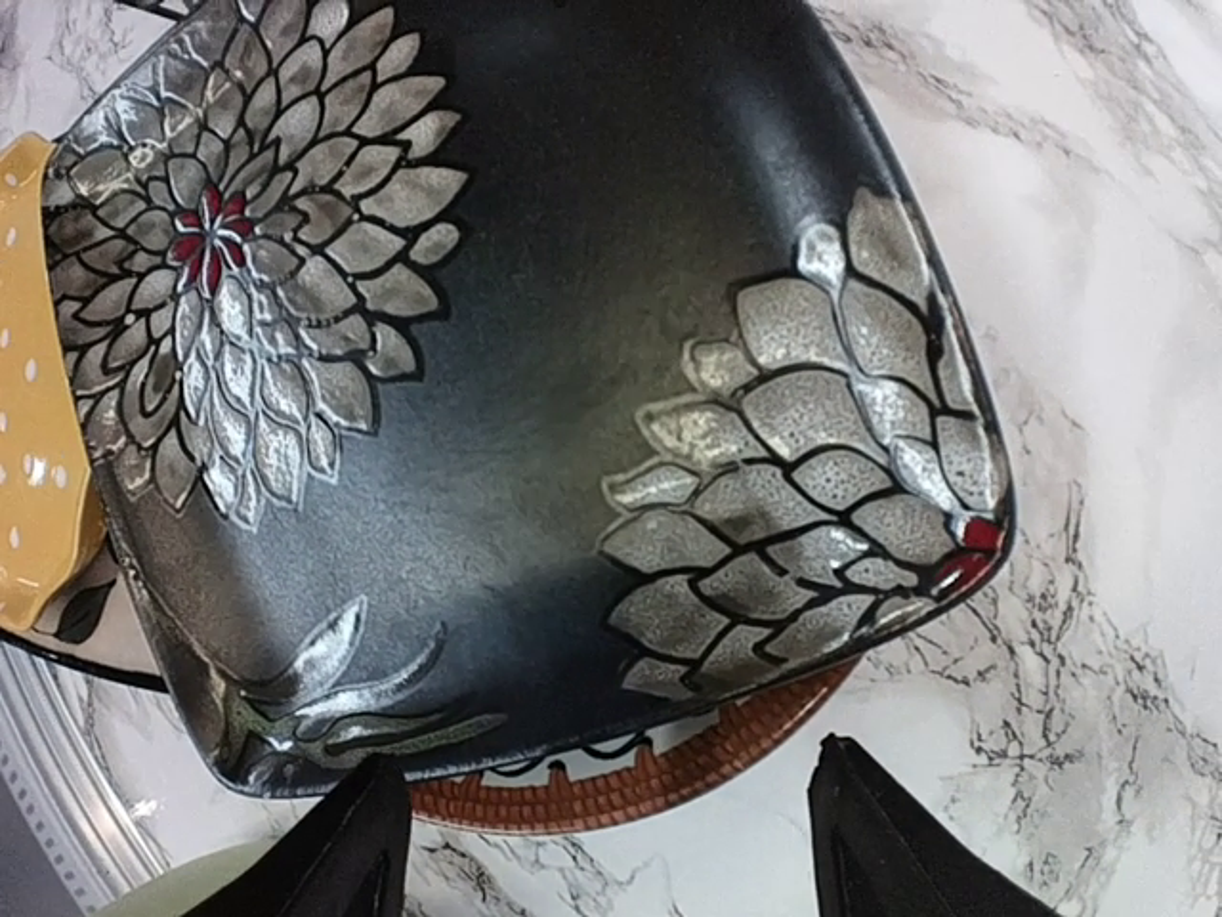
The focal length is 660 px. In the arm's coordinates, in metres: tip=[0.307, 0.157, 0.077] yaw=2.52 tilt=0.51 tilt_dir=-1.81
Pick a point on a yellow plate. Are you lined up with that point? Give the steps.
Yellow plate: pixel (52, 530)
Spot straight below the gripper: (630, 734)
Error right in the picture ~ -0.215 m
Error up in the picture ~ 0.025 m
Picture right, in the arm's axes = (cos(yaw), sin(yaw)) = (cos(2.52), sin(2.52)) = (-0.813, 0.582)
Picture up, in the arm's axes = (-sin(yaw), cos(yaw)) = (-0.582, -0.813)
Move = error right * picture right + error up * picture up = -0.215 * (-0.813, 0.582) + 0.025 * (-0.582, -0.813) = (0.160, -0.145) m
Target = tip + move = (0.307, 0.157) + (0.160, -0.145) = (0.467, 0.012) m
Distance to move = sqrt(0.160**2 + (-0.145)**2) = 0.216 m
Lined up (within 0.02 m)? 0.216 >= 0.02, so no
